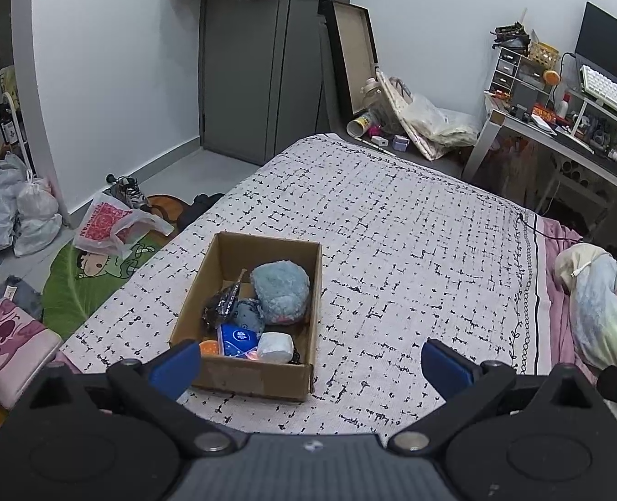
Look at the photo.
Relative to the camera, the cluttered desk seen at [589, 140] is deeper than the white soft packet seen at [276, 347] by 0.45 m.
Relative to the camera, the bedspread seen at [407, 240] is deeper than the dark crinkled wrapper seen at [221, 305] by 0.22 m.
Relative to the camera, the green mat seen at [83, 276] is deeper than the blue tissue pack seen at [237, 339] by 0.62 m.
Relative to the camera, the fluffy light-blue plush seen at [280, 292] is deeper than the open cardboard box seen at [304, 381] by 0.08 m.
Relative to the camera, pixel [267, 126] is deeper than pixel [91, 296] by 0.62 m.
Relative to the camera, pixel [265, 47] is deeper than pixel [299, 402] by 0.96 m.
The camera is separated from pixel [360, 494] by 0.04 m.
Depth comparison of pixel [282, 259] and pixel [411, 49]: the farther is pixel [411, 49].
